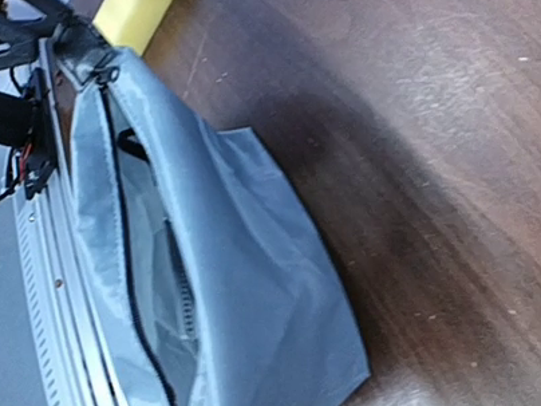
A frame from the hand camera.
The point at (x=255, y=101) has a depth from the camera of 26.8 cm.
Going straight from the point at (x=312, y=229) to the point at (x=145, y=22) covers 24.9 cm.
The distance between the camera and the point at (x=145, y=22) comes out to 35.2 cm.
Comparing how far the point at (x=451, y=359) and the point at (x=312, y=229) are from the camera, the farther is the point at (x=312, y=229).
